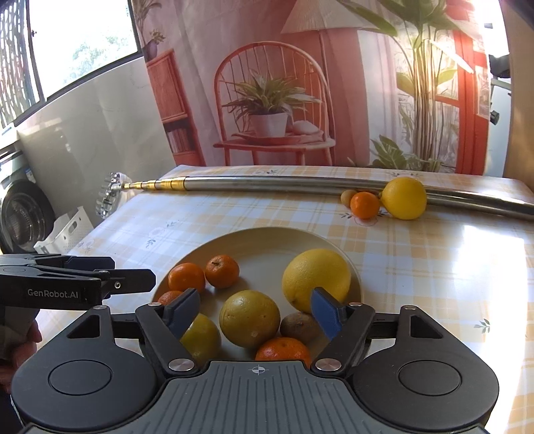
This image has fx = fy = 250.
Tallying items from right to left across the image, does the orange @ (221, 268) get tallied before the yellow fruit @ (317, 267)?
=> no
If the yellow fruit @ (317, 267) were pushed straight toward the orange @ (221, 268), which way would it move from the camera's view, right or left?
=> left
